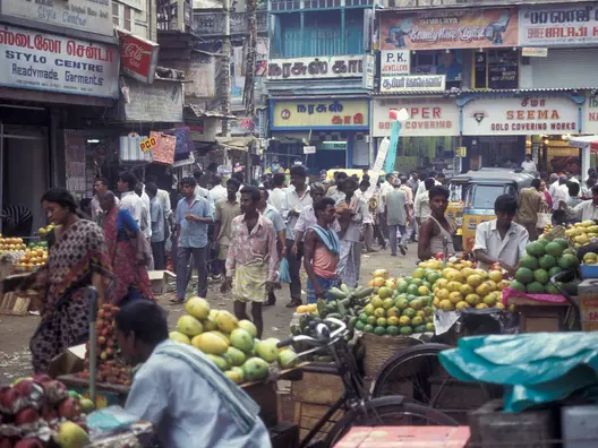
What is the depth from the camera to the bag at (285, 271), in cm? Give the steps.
Edge pixels: (282, 257), (285, 283)
Physical span across the view ≈ 37.7 cm
Apparent span = √((285 - 282)² + (283 - 257)²) = 26 px
Focal length ≈ 930 px
Distance = focal length · physical span / apparent span = 930 · 37.7 / 26 = 1348.5 cm
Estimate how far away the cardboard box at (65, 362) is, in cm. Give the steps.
Edge pixels: (48, 373), (86, 344)
Physical span across the view ≈ 31.4 cm
Apparent span = √((86 - 48)² + (373 - 344)²) = 48 px
Distance = focal length · physical span / apparent span = 930 · 31.4 / 48 = 608.4 cm
